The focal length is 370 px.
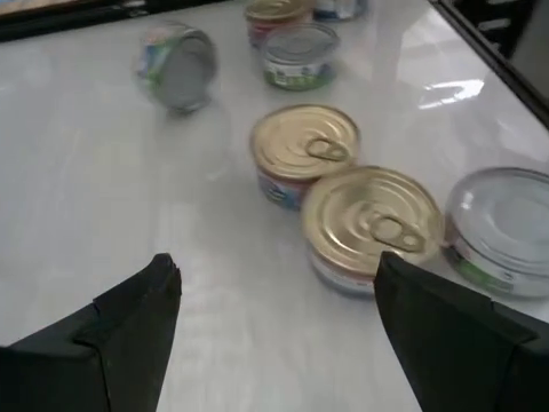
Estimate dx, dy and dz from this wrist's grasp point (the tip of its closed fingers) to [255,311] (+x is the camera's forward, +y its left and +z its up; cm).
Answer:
(14.7, 1.4, -5.3)

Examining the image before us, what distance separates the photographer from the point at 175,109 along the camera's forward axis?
0.406 meters

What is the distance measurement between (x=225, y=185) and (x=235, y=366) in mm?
157

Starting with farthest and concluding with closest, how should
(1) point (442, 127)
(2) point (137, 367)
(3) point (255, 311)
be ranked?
(1) point (442, 127)
(3) point (255, 311)
(2) point (137, 367)

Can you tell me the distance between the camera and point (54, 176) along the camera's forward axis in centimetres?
35.7

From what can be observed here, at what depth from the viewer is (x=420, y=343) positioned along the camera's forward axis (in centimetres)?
8.6

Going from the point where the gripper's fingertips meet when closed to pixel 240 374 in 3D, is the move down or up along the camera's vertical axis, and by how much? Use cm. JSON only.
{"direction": "down", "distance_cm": 8.6}

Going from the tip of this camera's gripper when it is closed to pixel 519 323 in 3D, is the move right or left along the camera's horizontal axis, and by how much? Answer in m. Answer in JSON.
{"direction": "right", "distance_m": 0.042}

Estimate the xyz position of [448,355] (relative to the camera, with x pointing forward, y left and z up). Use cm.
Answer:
(7.6, -3.4, -3.0)

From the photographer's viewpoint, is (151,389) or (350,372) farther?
(350,372)

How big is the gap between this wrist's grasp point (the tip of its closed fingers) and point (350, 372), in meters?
0.152

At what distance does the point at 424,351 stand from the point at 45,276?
0.981 ft

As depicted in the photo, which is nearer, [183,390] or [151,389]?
[151,389]

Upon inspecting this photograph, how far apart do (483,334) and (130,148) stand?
0.370 metres

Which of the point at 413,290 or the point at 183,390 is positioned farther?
the point at 183,390

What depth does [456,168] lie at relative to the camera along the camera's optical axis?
0.325 m

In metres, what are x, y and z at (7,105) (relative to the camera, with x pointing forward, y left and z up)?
(0.446, 0.344, 0.129)

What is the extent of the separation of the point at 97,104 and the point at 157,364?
425 millimetres

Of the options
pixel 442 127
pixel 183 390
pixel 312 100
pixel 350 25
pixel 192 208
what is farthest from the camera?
pixel 350 25

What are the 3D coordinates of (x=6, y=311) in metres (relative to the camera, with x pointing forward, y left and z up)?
(0.267, 0.208, -0.082)

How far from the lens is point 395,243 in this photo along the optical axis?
23.3 centimetres

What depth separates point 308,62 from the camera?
1.259 feet

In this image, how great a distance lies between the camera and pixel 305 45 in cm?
40.2

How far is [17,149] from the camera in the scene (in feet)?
1.278

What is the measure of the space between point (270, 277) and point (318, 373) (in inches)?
2.89

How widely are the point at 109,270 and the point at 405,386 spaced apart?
225 millimetres

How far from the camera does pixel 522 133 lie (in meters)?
0.345
